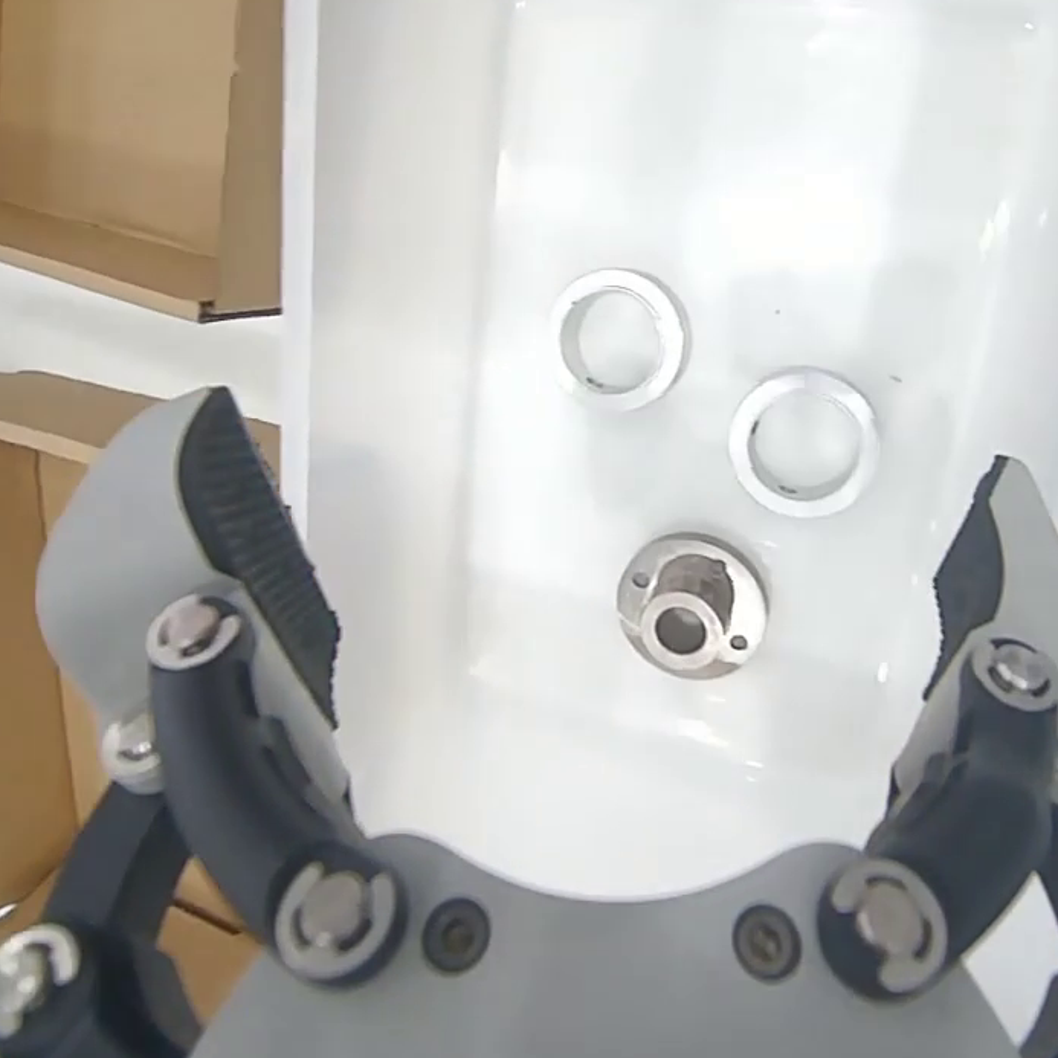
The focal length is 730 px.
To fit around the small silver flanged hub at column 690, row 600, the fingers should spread 6 centimetres.
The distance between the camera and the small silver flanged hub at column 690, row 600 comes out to 25 centimetres.
